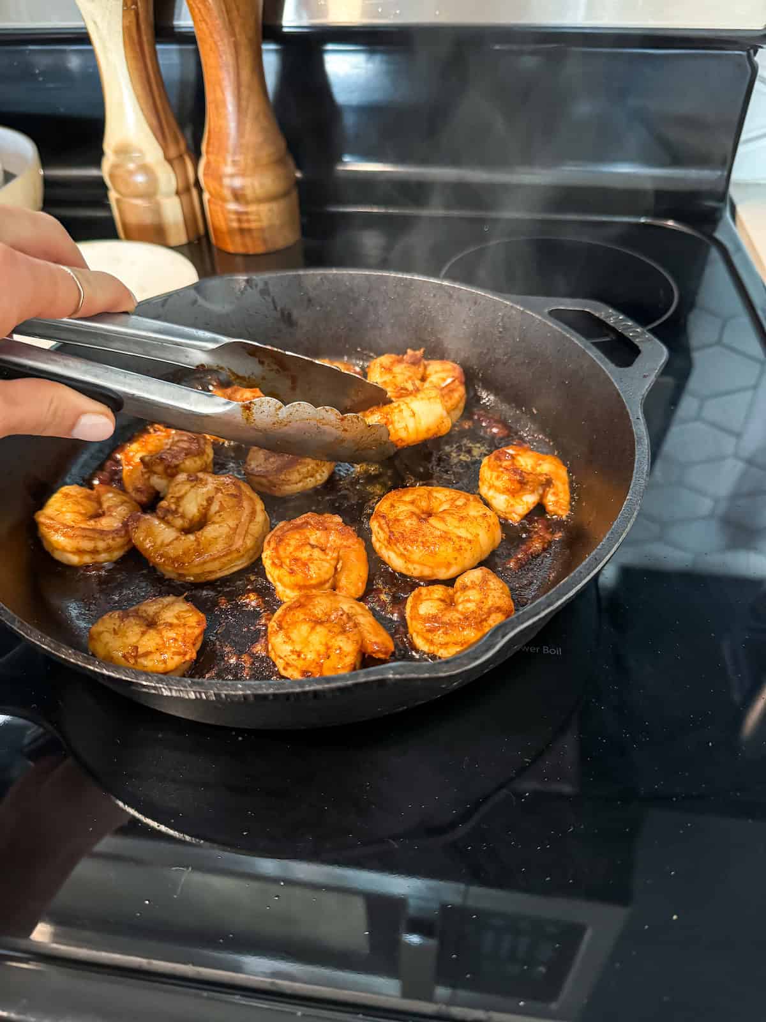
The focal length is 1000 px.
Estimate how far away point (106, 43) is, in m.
0.592
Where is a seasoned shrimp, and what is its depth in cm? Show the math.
Position in the image: (202, 527)
Edge pixels: (135, 544), (265, 512)
Size in the image = √((265 − 135)² + (544 − 512)²) = 134 px
Actual size ≈ 6.2 cm
Distance = focal length × actual size ÷ size in the image = 1000 × 6.2 ÷ 134 = 46.3 cm
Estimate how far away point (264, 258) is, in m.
0.671
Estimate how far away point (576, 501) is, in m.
0.491
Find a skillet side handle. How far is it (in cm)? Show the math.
Position in the image: (623, 326)
Edge pixels: (522, 299), (657, 376)
Size in the image = √((657 − 522)² + (376 − 299)²) = 155 px
Actual size ≈ 7.4 cm
Distance = focal length × actual size ÷ size in the image = 1000 × 7.4 ÷ 155 = 47.7 cm
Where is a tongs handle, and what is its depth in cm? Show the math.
Position in the image: (127, 337)
Edge pixels: (20, 325), (224, 343)
Size in the image = √((224 − 20)² + (343 − 325)²) = 205 px
Actual size ≈ 9.2 cm
Distance = focal length × actual size ÷ size in the image = 1000 × 9.2 ÷ 205 = 44.9 cm
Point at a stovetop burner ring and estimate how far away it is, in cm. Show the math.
Position in the image: (570, 273)
Edge pixels: (454, 257), (676, 291)
Size in the image = √((676 − 454)² + (291 − 257)²) = 225 px
Actual size ≈ 14.6 cm
Distance = focal length × actual size ÷ size in the image = 1000 × 14.6 ÷ 225 = 64.9 cm
